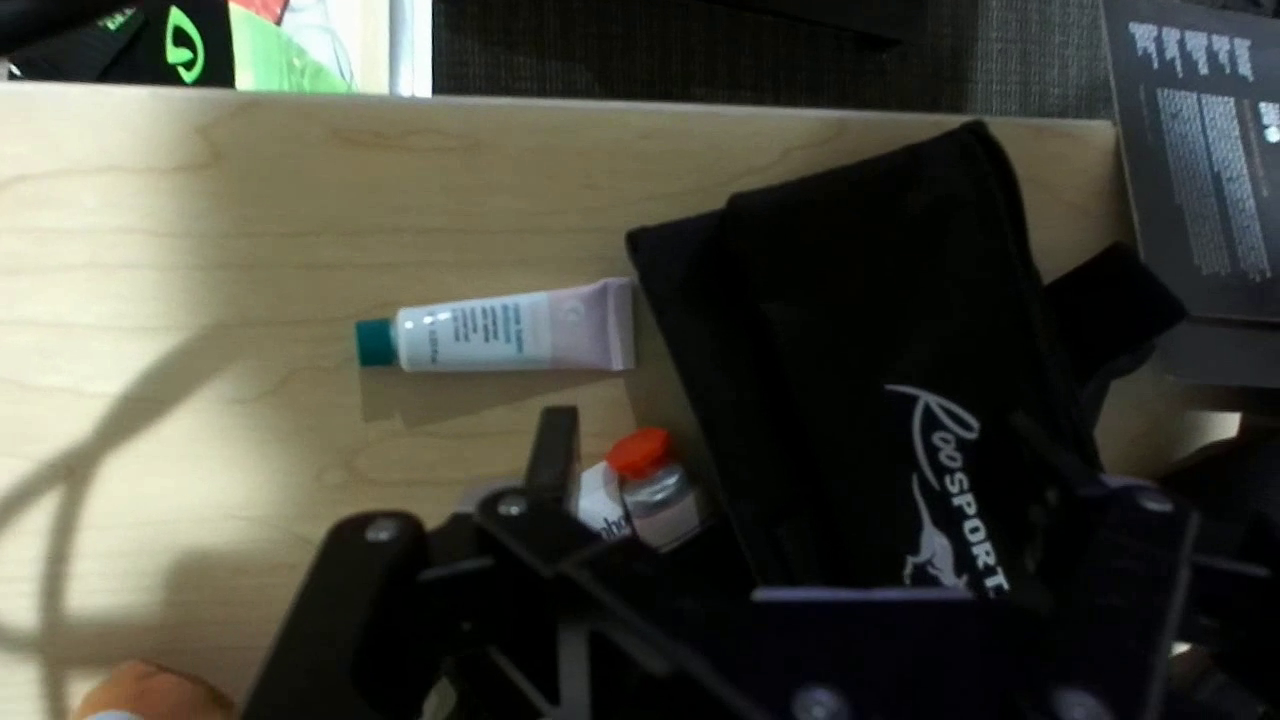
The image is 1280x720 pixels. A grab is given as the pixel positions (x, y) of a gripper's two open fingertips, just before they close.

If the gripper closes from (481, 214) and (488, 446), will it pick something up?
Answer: Yes

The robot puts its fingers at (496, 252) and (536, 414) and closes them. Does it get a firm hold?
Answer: Yes

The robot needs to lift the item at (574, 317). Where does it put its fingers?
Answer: [[482, 254], [509, 414]]

